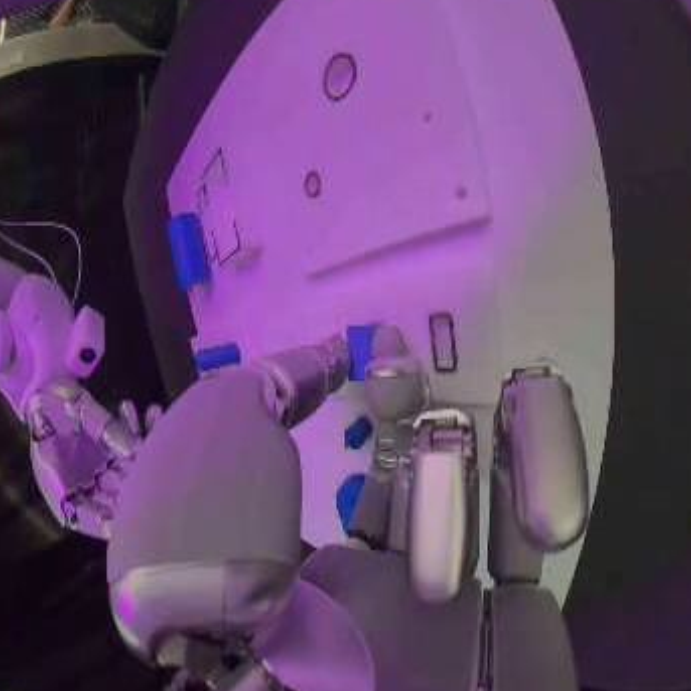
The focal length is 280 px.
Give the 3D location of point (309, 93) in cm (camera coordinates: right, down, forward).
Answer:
(-2.1, -12.3, 14.3)

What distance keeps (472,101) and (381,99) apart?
0.044 m

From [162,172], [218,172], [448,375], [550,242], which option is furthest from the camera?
[162,172]

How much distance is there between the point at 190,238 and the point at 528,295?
286 millimetres

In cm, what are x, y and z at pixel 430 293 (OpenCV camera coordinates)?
(4.1, -2.1, 13.1)

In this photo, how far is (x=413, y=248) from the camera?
132 millimetres

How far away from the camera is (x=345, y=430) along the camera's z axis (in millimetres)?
195

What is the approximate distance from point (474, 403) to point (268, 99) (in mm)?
202

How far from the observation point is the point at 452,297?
0.124 metres

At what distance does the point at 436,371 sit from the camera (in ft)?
0.442

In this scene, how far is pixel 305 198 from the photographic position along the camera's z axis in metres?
0.163

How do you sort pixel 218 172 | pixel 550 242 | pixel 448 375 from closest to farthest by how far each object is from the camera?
pixel 550 242 < pixel 448 375 < pixel 218 172

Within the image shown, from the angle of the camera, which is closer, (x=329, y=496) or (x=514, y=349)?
(x=514, y=349)

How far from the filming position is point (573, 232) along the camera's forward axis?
90 millimetres

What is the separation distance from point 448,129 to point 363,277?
7.5 cm

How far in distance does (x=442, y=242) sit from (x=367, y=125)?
62mm

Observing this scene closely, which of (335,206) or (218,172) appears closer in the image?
(335,206)

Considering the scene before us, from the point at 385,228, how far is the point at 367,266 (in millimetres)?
21

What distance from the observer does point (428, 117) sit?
111 mm

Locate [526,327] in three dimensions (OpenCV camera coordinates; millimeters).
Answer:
(81, -9, 108)

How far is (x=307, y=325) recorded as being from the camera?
0.615ft

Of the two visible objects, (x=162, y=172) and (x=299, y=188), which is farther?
(x=162, y=172)

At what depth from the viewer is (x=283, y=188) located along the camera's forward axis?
173 millimetres
